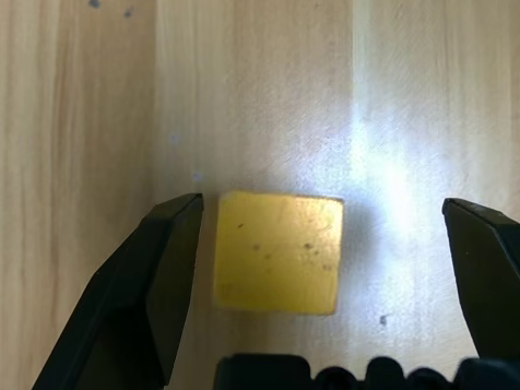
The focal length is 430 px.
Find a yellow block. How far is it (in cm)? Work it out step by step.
Position in the image: (278, 240)
Edges: (216, 249), (339, 257)
Span in the image = √((339 - 216)² + (257 - 249)²) = 123 px
Physical span ≈ 3.5 cm
Depth = focal length · physical span / span in the image = 430 · 3.5 / 123 = 12.2 cm
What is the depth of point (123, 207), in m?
0.16
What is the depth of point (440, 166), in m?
0.17
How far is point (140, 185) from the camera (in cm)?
16.4
